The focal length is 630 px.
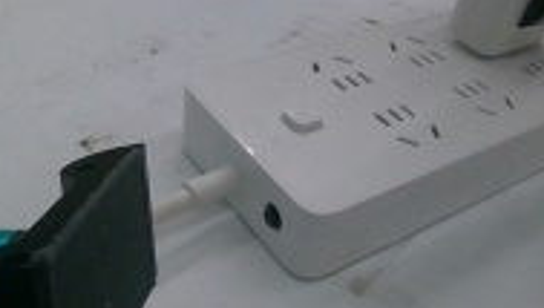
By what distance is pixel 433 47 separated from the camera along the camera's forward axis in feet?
0.892

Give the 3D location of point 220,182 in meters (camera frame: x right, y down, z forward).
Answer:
(-0.017, 0.010, 0.209)

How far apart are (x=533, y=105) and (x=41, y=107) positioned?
19.9 cm

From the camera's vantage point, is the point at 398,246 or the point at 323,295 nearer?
the point at 323,295

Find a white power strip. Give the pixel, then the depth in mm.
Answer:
[418, 142], 216 mm

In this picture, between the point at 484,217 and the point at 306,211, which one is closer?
the point at 306,211

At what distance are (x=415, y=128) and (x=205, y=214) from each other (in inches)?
3.19

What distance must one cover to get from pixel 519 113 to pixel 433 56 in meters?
0.047

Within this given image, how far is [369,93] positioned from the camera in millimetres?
237

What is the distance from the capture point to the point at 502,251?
0.218 m

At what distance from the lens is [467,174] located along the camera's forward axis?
21.9cm

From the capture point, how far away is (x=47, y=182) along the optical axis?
0.227 meters

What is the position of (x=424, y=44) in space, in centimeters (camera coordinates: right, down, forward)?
(6.8, -4.8, 27.4)

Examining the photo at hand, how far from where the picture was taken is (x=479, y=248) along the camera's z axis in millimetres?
218

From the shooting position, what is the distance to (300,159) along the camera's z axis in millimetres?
202

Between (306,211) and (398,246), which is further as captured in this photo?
(398,246)

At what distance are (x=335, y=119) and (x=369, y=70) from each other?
0.133 feet

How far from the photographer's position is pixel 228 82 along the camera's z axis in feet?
0.769
